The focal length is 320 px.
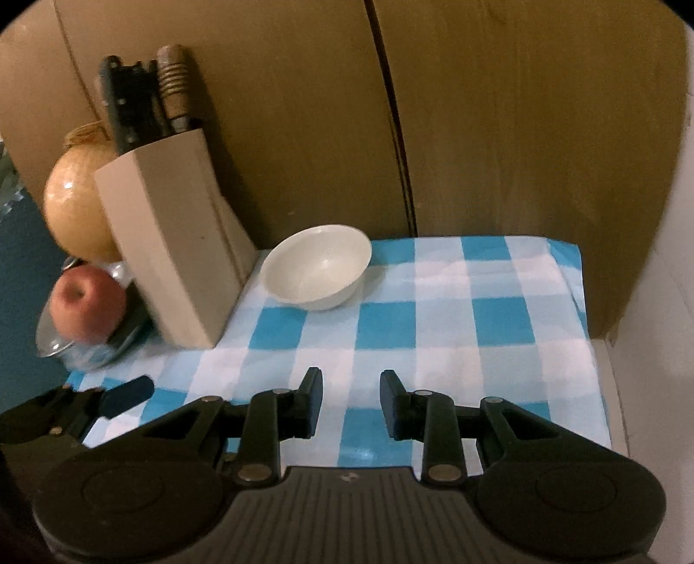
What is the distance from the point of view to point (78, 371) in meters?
0.342

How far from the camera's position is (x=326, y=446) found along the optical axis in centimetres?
22.3

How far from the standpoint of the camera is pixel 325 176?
0.352 metres

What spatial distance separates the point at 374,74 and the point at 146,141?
9.04 inches

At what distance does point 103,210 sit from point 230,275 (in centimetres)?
16.9

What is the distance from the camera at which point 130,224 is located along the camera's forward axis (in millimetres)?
251

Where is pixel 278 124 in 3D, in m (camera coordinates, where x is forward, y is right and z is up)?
(0.313, -0.074, 0.171)

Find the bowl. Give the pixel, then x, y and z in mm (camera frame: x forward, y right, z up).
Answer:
(319, 267), at (362, -31, 16)

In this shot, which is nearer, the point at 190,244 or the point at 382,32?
the point at 382,32

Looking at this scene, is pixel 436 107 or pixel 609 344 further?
pixel 609 344

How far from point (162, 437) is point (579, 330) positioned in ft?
1.025

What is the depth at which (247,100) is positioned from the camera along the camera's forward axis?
0.968 ft

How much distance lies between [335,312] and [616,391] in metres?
0.532

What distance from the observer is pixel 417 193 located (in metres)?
0.344

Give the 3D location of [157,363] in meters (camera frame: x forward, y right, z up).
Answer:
(0.324, -0.223, -0.092)

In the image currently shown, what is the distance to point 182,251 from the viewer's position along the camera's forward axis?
0.919ft

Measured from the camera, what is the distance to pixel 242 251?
38.6cm

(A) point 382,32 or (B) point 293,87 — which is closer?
(A) point 382,32
